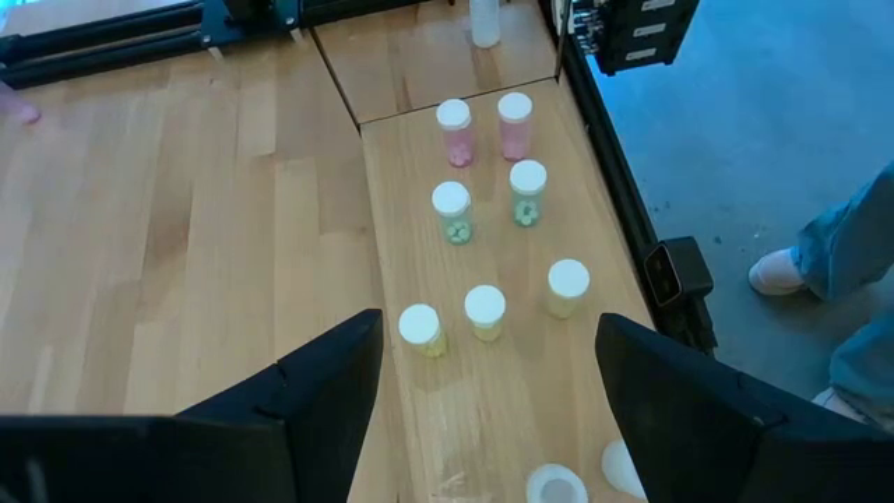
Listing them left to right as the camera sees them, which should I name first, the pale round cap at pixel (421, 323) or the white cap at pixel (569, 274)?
the pale round cap
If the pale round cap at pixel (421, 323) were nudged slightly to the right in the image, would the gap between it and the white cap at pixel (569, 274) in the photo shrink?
yes
